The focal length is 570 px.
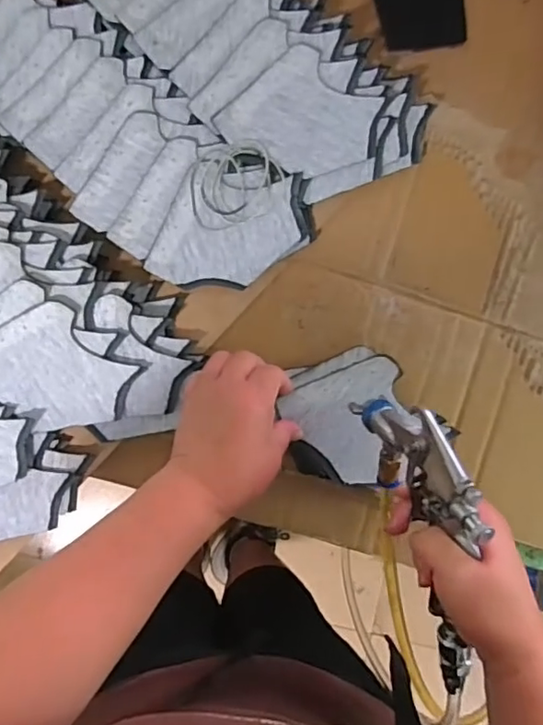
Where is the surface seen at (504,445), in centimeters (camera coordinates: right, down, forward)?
(21.2, 7.5, 52.6)

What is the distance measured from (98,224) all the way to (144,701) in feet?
1.18

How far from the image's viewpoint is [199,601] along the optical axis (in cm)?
81.4

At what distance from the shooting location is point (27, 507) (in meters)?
0.48

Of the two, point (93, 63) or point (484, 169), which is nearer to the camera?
point (93, 63)

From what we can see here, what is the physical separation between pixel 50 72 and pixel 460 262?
1.289 feet

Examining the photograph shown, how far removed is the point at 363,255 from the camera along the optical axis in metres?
0.52

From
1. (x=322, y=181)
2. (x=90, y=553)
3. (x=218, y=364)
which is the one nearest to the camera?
(x=90, y=553)

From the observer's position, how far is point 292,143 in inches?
19.09

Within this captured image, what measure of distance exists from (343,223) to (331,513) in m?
0.26

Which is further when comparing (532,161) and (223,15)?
(532,161)

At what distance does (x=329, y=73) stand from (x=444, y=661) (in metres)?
0.47

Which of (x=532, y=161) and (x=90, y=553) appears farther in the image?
(x=532, y=161)

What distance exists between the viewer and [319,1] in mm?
485

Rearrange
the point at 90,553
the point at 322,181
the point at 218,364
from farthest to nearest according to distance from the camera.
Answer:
the point at 322,181, the point at 218,364, the point at 90,553

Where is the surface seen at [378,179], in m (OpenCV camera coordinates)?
(0.097, -0.166, 0.517)

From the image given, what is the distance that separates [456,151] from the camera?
528mm

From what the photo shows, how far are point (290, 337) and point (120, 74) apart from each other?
0.26 m

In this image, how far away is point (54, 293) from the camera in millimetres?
466

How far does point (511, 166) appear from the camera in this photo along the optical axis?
0.53 metres

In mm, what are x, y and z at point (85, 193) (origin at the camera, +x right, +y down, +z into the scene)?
(-156, -141, 470)

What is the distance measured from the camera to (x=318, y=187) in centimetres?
49.6

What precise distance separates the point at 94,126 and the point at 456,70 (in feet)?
1.11
